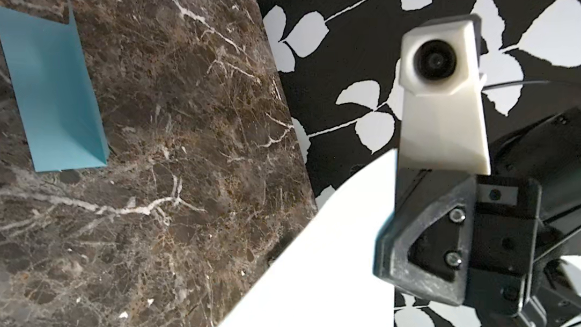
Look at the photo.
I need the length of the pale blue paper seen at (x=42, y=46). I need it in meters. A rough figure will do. Approximately 0.12 m.
